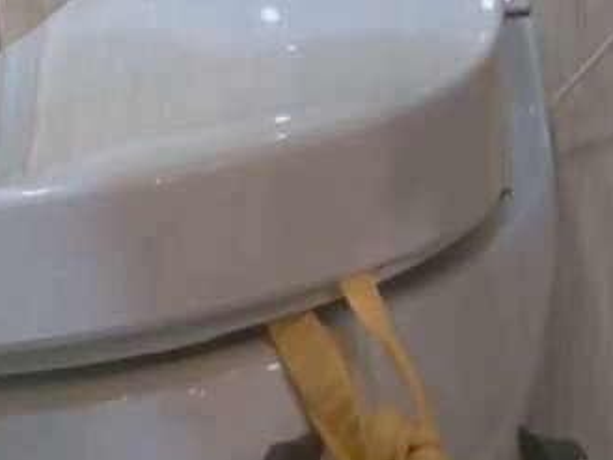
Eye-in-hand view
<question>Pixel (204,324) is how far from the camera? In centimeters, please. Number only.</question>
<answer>21.2</answer>
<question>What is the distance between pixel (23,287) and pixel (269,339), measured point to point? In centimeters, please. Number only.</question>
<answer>7.8</answer>
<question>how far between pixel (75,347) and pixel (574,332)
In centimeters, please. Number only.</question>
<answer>73.4</answer>
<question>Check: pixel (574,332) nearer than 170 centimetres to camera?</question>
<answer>Yep</answer>
